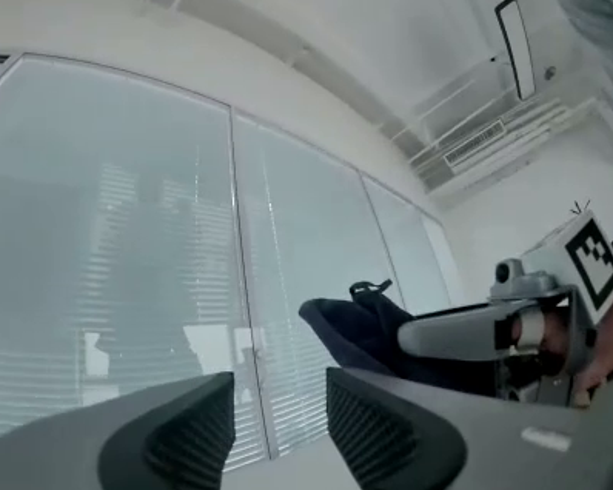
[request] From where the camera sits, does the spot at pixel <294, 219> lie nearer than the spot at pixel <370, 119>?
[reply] Yes
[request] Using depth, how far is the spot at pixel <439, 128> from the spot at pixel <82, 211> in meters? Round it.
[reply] Somewhere around 3.9m.
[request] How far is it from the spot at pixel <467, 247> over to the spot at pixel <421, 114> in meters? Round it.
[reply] ~2.0m
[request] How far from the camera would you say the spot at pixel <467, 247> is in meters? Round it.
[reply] Roughly 3.2m from the viewpoint.
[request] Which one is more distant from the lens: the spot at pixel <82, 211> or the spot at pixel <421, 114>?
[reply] The spot at pixel <421, 114> is more distant.
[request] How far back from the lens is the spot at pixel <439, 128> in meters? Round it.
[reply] Close to 3.0m.
